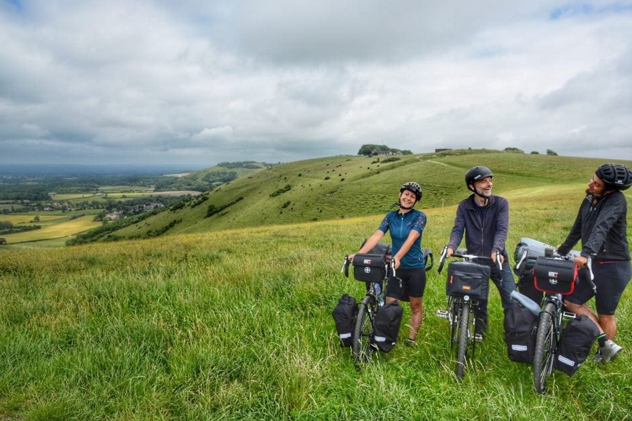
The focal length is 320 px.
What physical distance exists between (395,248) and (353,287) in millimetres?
2234

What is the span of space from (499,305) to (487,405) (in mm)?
3428

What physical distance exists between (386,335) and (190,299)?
3.75 m

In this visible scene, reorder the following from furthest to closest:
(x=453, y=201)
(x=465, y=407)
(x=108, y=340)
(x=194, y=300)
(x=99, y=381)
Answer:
1. (x=453, y=201)
2. (x=194, y=300)
3. (x=108, y=340)
4. (x=99, y=381)
5. (x=465, y=407)

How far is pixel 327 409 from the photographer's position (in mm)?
3360

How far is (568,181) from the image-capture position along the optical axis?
56312 mm

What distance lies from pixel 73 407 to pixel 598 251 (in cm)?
666

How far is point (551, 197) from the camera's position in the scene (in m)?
34.3

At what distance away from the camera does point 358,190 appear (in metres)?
71.4

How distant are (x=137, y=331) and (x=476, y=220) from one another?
5.42 m

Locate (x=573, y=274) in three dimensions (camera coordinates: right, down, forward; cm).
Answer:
(303, 75, 368)

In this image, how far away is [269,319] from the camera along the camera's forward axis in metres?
5.35

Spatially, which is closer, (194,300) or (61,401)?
(61,401)

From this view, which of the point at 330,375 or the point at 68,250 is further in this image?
the point at 68,250

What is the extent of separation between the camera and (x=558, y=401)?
11.3 ft

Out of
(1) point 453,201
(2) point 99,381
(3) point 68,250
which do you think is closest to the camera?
(2) point 99,381

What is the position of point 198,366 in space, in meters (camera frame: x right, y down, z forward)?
(-1.49, 1.99, 4.08)

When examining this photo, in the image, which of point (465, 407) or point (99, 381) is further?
point (99, 381)

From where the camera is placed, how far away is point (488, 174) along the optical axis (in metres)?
4.52

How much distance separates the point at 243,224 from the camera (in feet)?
239

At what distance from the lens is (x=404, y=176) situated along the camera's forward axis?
72216 millimetres

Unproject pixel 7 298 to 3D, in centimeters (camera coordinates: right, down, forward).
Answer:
(-615, 176, 648)

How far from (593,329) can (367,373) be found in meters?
2.57
